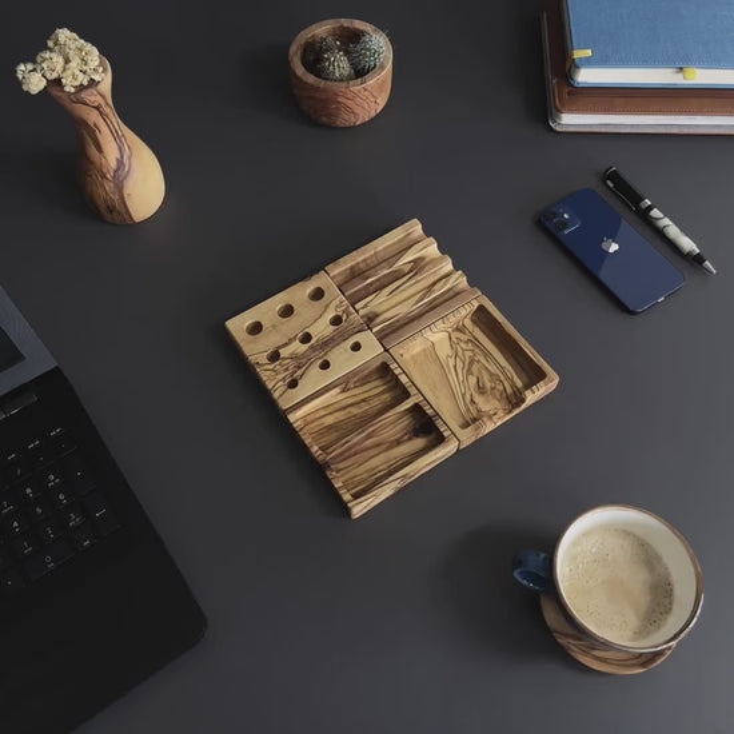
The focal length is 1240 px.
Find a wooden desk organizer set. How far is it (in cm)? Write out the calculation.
Location: (390, 363)
Opposite edges: (238, 344), (555, 379)
Apparent size = √((555 − 238)² + (379 − 344)²) = 319 px
Real size ≈ 25.3 cm
Distance from the camera = focal length × real size ÷ apparent size = 1240 × 25.3 ÷ 319 = 98.3 cm
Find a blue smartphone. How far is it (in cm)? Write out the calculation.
Location: (611, 250)
Opposite edges: (557, 202), (667, 295)
Apparent size = √((667 − 557)² + (295 − 202)²) = 144 px
Real size ≈ 12.1 cm
Distance from the camera = focal length × real size ÷ apparent size = 1240 × 12.1 ÷ 144 = 104.2 cm
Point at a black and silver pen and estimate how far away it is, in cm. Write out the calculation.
Location: (655, 218)
Opposite edges: (605, 171), (714, 272)
Apparent size = √((714 − 605)² + (272 − 171)²) = 149 px
Real size ≈ 12.7 cm
Distance from the camera = focal length × real size ÷ apparent size = 1240 × 12.7 ÷ 149 = 105.7 cm
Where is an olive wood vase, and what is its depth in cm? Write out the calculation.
Location: (111, 155)
Opposite edges: (82, 88), (140, 220)
Apparent size = √((140 − 82)² + (220 − 88)²) = 144 px
Real size ≈ 11.7 cm
Distance from the camera = focal length × real size ÷ apparent size = 1240 × 11.7 ÷ 144 = 100.8 cm
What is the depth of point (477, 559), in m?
0.928
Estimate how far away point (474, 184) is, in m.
1.087
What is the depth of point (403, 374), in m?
0.976
